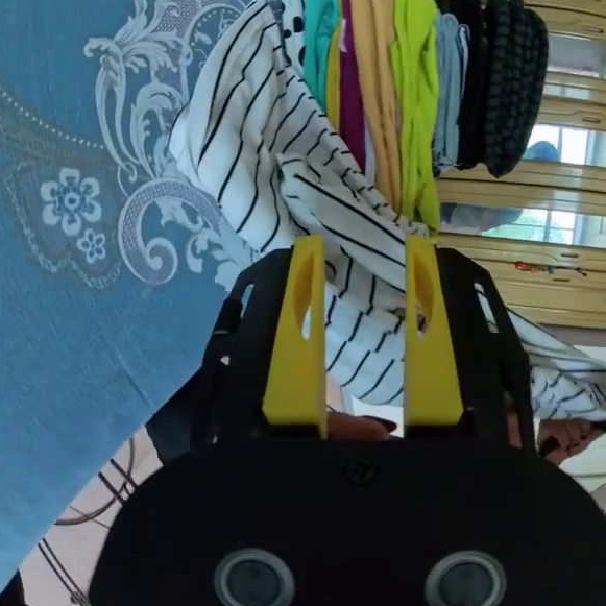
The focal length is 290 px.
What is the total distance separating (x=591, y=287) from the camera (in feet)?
3.999

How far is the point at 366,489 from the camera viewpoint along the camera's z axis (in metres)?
0.050

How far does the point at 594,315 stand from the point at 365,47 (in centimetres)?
214.0

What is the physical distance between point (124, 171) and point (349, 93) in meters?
0.306

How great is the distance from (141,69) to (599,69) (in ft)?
5.867

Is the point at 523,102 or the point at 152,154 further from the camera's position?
the point at 523,102

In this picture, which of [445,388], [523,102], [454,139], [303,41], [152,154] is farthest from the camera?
[454,139]

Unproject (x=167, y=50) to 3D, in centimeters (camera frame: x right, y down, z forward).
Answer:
(-14.7, -22.9, 20.0)

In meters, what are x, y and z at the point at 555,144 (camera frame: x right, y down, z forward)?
(1.266, -0.770, 0.956)

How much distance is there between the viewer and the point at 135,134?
0.692 feet

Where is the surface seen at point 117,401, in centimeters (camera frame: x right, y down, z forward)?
(-17.1, 9.4, 23.9)

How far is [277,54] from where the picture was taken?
11.65 inches

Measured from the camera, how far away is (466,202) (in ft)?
4.459

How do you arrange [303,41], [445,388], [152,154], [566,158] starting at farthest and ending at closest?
1. [566,158]
2. [303,41]
3. [152,154]
4. [445,388]

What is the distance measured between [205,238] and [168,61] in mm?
187

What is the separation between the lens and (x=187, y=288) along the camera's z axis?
0.295 metres

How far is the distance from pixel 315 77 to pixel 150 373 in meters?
0.419

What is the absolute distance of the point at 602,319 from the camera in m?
1.283

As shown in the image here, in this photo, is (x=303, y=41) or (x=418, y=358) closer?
(x=418, y=358)

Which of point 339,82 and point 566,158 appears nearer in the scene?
point 339,82

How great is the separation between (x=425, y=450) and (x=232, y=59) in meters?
0.345

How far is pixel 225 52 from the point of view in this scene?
8.92 inches

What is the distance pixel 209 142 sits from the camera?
22.9 cm
